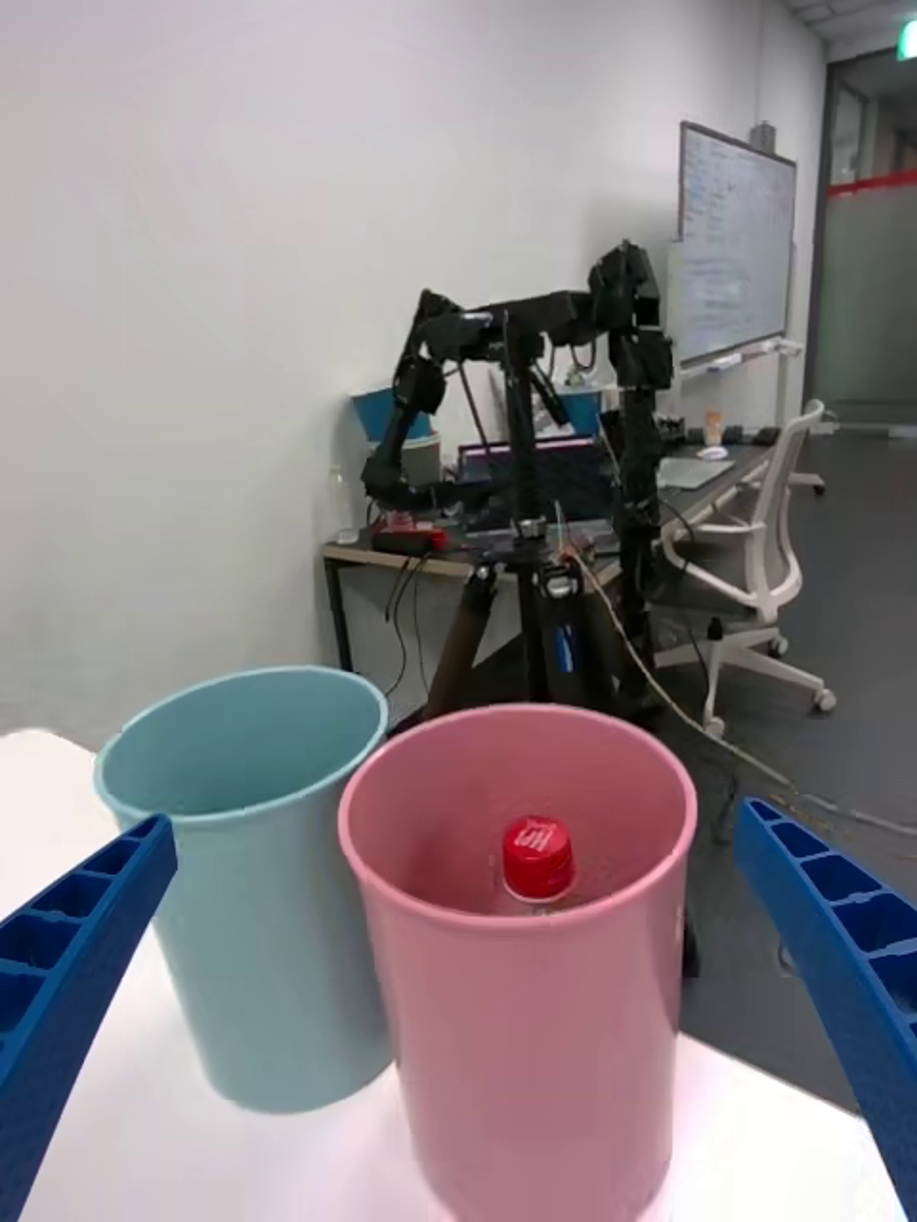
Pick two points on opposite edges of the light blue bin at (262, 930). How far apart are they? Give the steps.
Real size ≈ 26.1 cm
Edge pixels: (240, 675), (245, 1105)
Size in the image = √((245 - 240)² + (1105 - 675)²) = 430 px
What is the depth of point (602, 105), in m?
2.816
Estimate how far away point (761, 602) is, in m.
2.134
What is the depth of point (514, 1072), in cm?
31.2
